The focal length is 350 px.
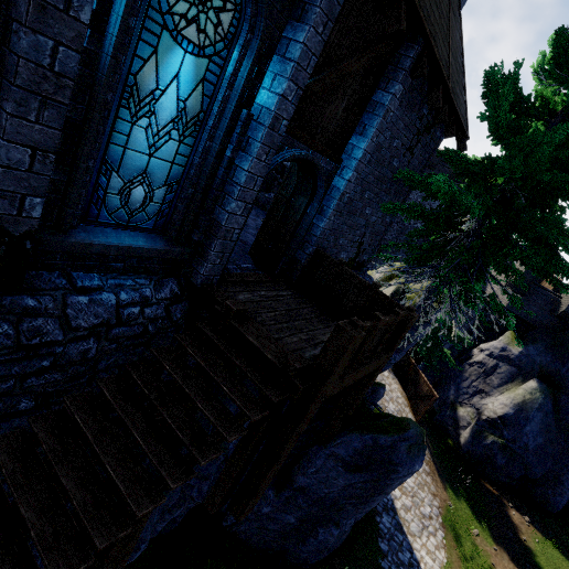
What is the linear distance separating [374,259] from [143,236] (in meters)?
36.1

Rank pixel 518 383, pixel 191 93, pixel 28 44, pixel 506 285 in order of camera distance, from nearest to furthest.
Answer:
pixel 28 44
pixel 191 93
pixel 518 383
pixel 506 285

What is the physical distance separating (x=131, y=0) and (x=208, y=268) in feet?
12.0

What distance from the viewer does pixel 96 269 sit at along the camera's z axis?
531 cm

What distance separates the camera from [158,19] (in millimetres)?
4159

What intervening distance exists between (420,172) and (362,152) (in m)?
4.97

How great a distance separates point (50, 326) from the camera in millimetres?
4624

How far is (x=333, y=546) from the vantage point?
1021 cm

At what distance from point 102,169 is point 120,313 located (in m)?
2.03

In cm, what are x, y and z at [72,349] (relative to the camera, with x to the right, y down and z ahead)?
(-285, 87, 494)

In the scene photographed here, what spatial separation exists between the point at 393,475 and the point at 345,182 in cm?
728

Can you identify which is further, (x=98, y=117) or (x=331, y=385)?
(x=331, y=385)

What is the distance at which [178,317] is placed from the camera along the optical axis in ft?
20.8

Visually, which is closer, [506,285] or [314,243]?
[314,243]

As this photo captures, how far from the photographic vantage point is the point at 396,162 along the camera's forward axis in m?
10.1

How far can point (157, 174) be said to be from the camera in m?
5.22

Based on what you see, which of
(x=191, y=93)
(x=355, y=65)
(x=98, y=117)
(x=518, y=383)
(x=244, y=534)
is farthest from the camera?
(x=518, y=383)

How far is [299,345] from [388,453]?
14.5 feet

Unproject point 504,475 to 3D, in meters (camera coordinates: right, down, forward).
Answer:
(12.81, 11.12, 19.52)

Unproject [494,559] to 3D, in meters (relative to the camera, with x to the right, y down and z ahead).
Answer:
(9.20, 12.03, 14.64)

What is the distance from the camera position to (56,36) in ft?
10.7

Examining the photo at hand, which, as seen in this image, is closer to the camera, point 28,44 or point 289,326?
point 28,44

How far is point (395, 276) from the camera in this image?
1505 centimetres
